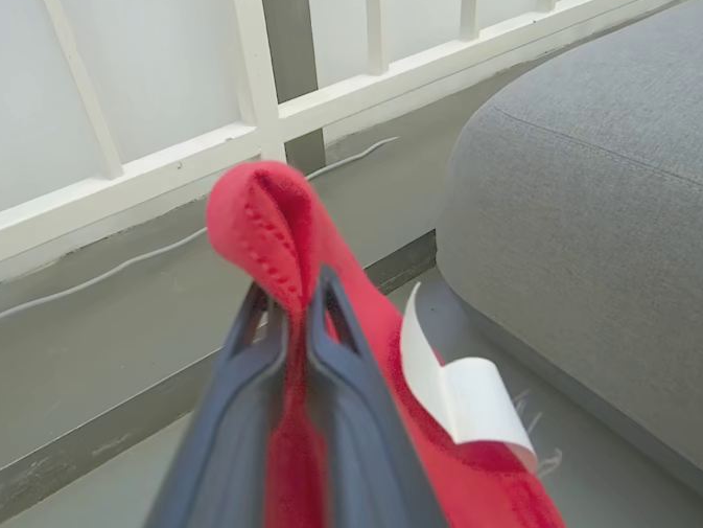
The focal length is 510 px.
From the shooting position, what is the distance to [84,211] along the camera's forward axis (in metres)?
0.542

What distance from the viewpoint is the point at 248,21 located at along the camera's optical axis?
574 mm

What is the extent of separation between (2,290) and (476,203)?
0.679 metres

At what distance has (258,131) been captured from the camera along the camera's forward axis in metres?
0.651

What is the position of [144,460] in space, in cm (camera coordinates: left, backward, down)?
(24.0, -56.8, 23.0)

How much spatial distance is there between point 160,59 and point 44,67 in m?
0.172

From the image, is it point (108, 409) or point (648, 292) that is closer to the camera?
point (648, 292)

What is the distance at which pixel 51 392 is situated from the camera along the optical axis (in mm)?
553

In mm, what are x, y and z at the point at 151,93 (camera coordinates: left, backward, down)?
(317, -770, -274)

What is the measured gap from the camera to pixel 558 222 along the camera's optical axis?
46.3 cm

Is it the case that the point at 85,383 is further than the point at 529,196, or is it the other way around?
the point at 85,383

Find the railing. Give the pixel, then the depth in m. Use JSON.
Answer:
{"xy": [279, 116], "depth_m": 0.671}

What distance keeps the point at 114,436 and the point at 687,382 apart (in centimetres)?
55.4

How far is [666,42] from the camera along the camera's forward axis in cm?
51.3

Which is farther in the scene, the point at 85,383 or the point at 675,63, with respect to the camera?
the point at 85,383

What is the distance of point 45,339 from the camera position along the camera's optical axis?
0.618 meters

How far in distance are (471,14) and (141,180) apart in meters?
0.566

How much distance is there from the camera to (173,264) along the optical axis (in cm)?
73.0
